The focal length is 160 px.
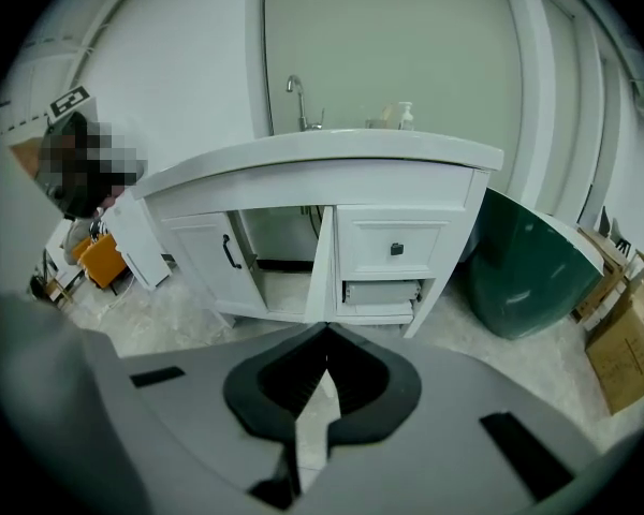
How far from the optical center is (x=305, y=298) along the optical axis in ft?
2.256

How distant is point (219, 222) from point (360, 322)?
1.954 ft

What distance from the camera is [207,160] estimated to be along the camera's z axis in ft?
0.862

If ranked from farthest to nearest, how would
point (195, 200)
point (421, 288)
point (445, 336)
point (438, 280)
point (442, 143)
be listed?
1. point (445, 336)
2. point (421, 288)
3. point (438, 280)
4. point (195, 200)
5. point (442, 143)

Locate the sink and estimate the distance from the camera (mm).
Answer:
(320,149), 247 mm

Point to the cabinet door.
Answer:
[322, 268]

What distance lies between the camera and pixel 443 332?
0.664 m

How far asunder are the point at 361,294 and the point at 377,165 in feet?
1.331

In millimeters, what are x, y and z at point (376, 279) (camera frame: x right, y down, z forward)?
(150, 62, 433)

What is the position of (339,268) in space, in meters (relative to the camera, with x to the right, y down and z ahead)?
(0.047, 0.030, 0.429)

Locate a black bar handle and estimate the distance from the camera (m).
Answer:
(230,252), 0.452 m

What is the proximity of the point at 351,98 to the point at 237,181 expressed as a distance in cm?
74.7

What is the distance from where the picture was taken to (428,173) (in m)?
0.253

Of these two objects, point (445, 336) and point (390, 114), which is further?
point (445, 336)

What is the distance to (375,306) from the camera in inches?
23.26

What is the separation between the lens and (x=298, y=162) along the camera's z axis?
0.278 metres

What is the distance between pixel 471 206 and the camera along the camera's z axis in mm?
273

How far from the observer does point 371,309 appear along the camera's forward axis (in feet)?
1.944

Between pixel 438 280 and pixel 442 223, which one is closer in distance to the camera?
pixel 442 223

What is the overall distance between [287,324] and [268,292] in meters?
0.220
